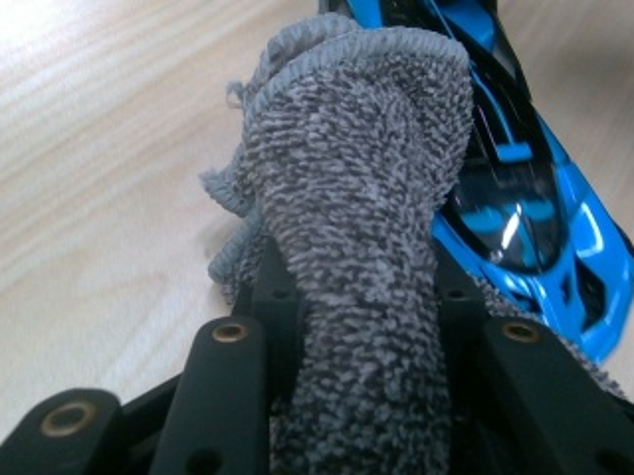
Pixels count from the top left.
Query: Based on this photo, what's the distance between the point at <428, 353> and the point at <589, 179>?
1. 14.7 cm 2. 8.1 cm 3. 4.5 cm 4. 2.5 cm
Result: 1
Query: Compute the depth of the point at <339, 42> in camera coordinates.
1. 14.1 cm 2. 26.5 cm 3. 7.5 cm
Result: 3
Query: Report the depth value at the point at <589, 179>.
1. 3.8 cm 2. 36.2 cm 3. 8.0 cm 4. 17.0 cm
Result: 4
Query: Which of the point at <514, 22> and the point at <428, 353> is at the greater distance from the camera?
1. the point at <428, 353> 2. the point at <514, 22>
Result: 2
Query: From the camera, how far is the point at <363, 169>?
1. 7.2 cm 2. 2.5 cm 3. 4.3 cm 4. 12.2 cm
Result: 1
